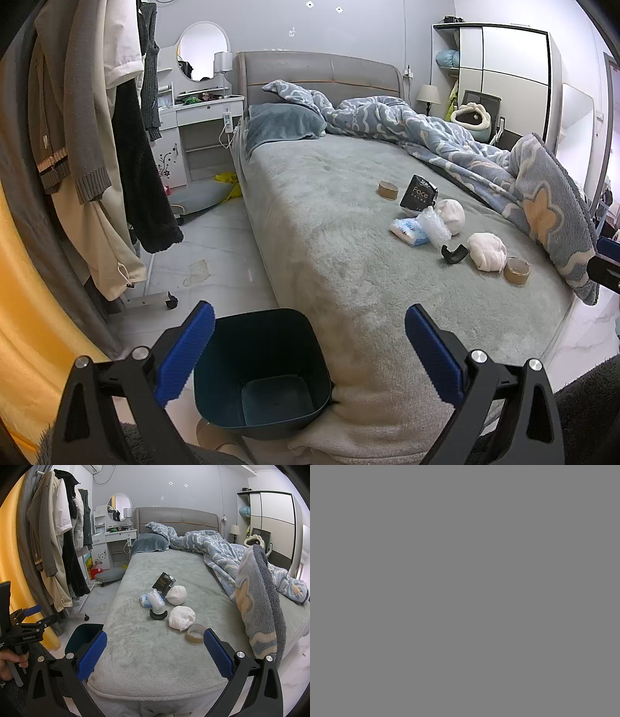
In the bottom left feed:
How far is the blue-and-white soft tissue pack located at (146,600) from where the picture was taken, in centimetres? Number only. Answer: 38.7
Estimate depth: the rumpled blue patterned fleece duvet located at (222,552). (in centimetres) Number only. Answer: 68.4
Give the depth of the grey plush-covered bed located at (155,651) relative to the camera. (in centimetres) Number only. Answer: 24.3
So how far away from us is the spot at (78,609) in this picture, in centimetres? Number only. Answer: 100.9
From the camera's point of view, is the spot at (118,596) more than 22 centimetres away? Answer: Yes
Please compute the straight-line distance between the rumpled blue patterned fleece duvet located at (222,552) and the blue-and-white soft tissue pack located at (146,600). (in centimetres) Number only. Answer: 65.8
